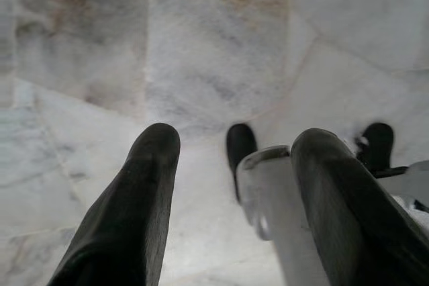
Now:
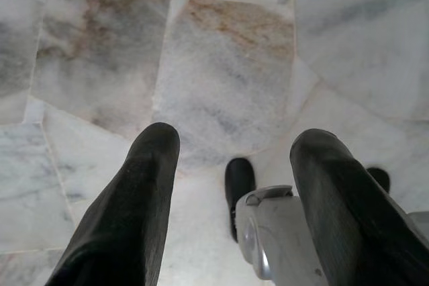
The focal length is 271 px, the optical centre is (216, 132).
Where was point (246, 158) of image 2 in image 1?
[246, 123]
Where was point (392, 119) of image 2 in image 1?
[394, 70]
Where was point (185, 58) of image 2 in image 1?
[174, 23]
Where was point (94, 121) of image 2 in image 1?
[87, 99]
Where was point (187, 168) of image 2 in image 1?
[187, 139]
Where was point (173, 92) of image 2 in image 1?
[165, 62]
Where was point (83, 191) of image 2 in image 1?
[86, 170]
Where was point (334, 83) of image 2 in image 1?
[333, 37]
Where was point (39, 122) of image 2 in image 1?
[31, 105]
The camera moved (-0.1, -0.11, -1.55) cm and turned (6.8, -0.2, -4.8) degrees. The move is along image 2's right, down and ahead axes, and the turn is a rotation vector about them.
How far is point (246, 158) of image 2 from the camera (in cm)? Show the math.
Same point in image 1: (246, 123)
Lens distortion: small
Corrected for the turn = (246, 123) rotated by (-6.8, 0.2, 4.8) degrees = (246, 158)
Disparity in x = 246 - 246 = 0 px, too small to triangulate
Depth ≈ 64.6 cm
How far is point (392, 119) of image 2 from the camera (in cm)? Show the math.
Same point in image 1: (394, 70)
Lens distortion: small
Corrected for the turn = (394, 70) rotated by (-6.8, 0.2, 4.8) degrees = (396, 118)
Disparity in x = 396 - 392 = 4 px, too small to triangulate
Depth ≈ 63.5 cm
